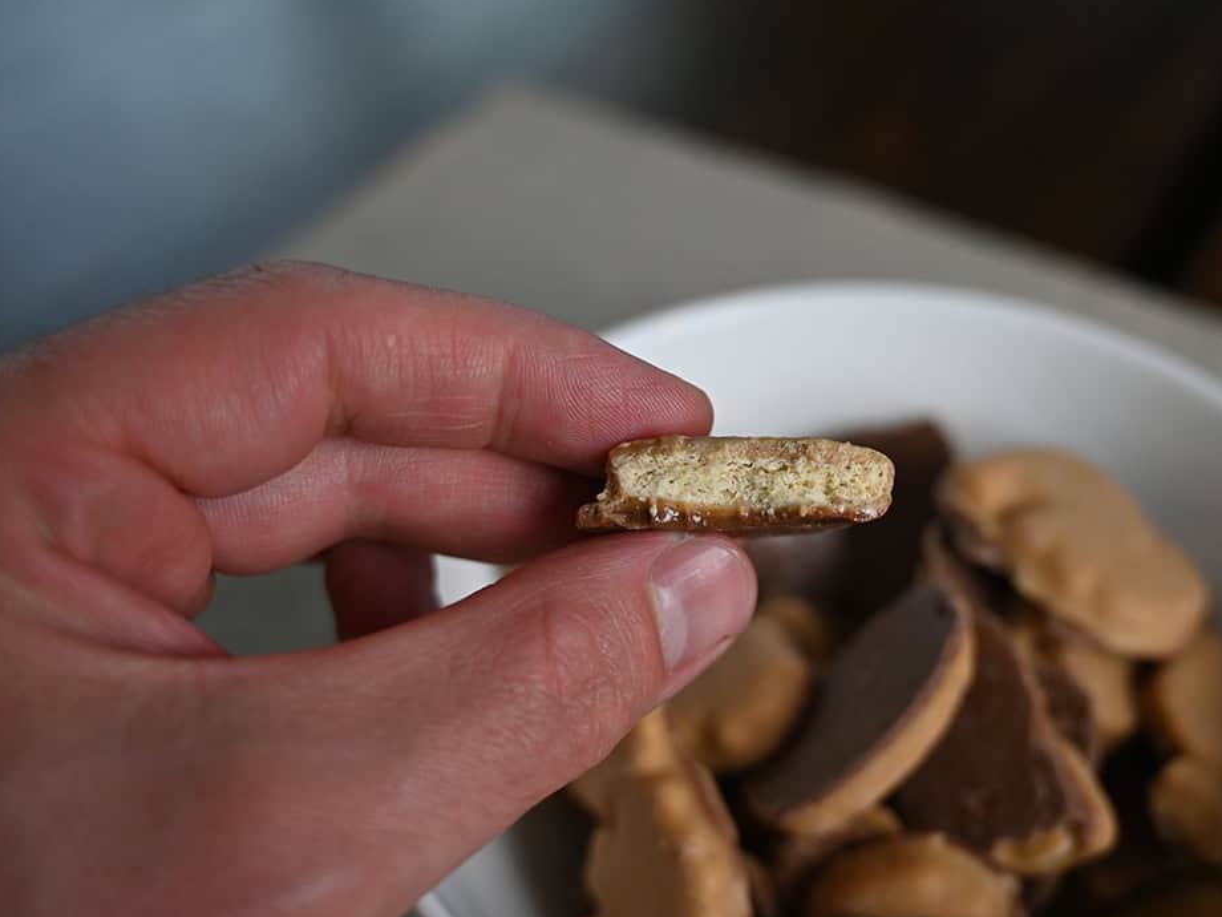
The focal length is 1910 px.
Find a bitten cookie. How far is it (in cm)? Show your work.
Pixel: (739, 484)
Edges: (582, 505), (891, 480)
Apparent size = √((891 − 582)² + (505 − 480)²) = 310 px
Physical size ≈ 3.5 cm
Distance = focal length × physical size ÷ apparent size = 1910 × 3.5 ÷ 310 = 21.6 cm
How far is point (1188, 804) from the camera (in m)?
0.247
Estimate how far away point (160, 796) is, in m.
0.175
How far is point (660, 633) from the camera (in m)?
0.206
